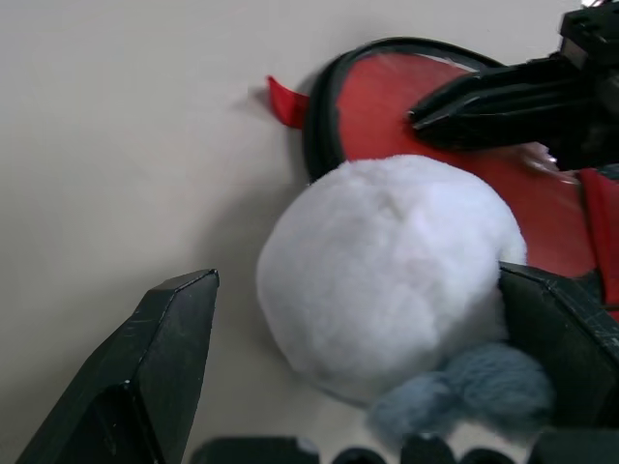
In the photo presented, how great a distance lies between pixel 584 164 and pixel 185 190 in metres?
0.17

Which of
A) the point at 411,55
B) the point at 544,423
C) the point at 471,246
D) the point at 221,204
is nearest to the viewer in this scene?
the point at 544,423

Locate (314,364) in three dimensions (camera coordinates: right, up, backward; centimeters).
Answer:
(0.1, -3.0, -8.8)

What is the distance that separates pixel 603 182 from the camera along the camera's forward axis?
7.80 inches

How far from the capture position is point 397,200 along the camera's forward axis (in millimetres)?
88

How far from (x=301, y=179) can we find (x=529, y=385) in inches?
4.62

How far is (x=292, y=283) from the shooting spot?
91 millimetres

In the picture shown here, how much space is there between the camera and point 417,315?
81 millimetres

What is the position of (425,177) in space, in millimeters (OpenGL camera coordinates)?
(29, 14, -95)

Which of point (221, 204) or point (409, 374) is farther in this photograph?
point (221, 204)

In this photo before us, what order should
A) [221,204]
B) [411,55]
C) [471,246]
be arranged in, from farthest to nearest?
[411,55] → [221,204] → [471,246]

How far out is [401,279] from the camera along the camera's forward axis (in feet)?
0.27

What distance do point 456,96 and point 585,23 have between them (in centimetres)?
5.3

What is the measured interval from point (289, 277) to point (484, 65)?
214 mm

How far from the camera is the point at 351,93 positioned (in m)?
0.18

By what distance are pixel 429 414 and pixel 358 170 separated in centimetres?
5.9

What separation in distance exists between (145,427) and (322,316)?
4.0 cm

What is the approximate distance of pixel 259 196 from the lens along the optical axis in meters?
0.15

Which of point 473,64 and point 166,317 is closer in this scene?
point 166,317

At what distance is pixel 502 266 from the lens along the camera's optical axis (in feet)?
0.30

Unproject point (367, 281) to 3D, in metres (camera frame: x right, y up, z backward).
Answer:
(0.012, -0.010, -0.083)

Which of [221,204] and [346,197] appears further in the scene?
[221,204]

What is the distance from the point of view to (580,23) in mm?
151
